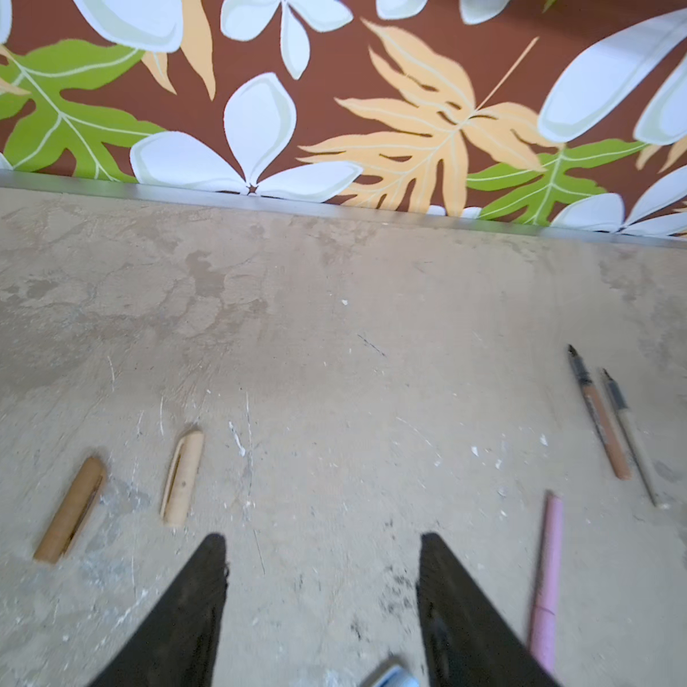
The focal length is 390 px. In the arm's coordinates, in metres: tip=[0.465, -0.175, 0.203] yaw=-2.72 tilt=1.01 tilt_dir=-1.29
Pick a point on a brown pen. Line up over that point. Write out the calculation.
Brown pen: at (601, 421)
Spot straight below the gripper: (256, 573)
Gap right in the image ≈ 0.308 m
Gap up in the image ≈ 0.112 m
Image right, in the arm's axes = (cos(yaw), sin(yaw)) = (cos(-2.72), sin(-2.72)) = (-0.912, -0.409)
Image up, in the arm's axes = (-sin(yaw), cos(yaw)) = (0.409, -0.912)
Move = gap right · image right + gap up · image up = 0.308 · (-0.912, -0.409) + 0.112 · (0.409, -0.912) = (-0.235, -0.228) m
New position = tip + move = (0.465, -0.175) + (-0.235, -0.228) = (0.230, -0.403) m
Distance to move = √((-0.235)² + (-0.228)²) = 0.327 m
Lined up already (within 0.02 m)? 0.327 ≥ 0.02, so no
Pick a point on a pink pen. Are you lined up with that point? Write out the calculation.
Pink pen: at (544, 611)
Spot straight below the gripper: (256, 573)
Gap right in the image ≈ 0.202 m
Gap up in the image ≈ -0.024 m
Image right, in the arm's axes = (cos(yaw), sin(yaw)) = (cos(-2.72), sin(-2.72)) = (-0.912, -0.409)
Image up, in the arm's axes = (-sin(yaw), cos(yaw)) = (0.409, -0.912)
Move = gap right · image right + gap up · image up = 0.202 · (-0.912, -0.409) + (-0.024) · (0.409, -0.912) = (-0.194, -0.061) m
New position = tip + move = (0.465, -0.175) + (-0.194, -0.061) = (0.271, -0.236) m
Distance to move = √((-0.194)² + (-0.061)²) = 0.203 m
Lined up (within 0.02 m)? 0.203 ≥ 0.02, so no
